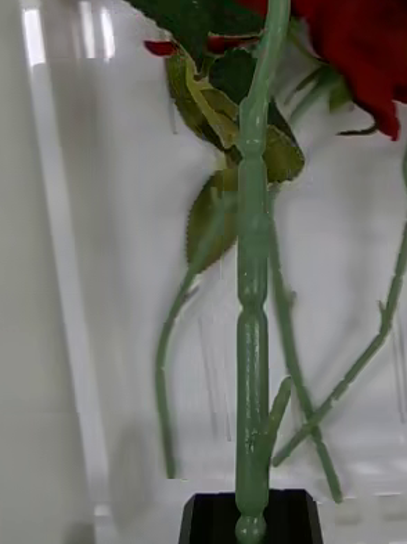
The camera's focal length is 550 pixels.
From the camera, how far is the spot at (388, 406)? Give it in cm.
30.5 centimeters or so.
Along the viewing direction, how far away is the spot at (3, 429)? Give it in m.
Depth: 0.356 meters.
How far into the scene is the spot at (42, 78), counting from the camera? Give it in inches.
I'd estimate 11.2 inches.
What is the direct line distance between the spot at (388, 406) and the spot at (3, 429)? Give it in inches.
My estimate is 9.3 inches.
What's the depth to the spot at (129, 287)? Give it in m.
About 0.321 meters from the camera.
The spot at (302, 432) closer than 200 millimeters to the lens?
no
